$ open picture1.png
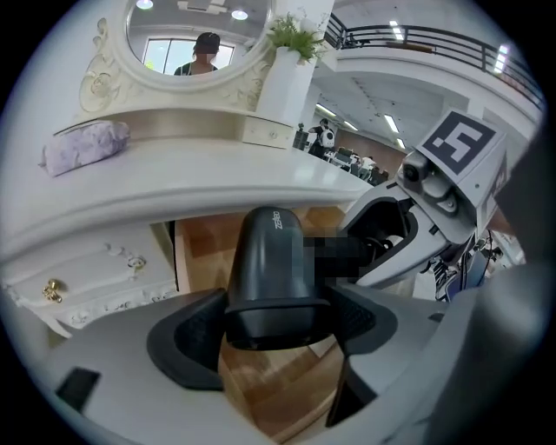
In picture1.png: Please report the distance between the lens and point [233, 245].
Roughly 228 mm.
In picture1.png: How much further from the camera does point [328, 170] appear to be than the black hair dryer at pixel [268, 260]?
About 219 mm.
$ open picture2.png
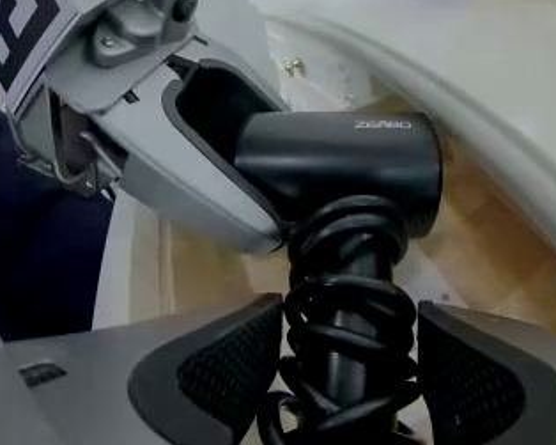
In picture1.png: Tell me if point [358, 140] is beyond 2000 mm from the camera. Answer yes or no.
yes
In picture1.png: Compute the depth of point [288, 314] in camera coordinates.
Depth: 73 mm.
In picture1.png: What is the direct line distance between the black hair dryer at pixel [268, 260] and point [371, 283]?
I get 90 mm.
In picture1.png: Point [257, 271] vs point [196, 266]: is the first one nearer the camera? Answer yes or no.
yes
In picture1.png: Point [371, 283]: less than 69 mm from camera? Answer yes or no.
no
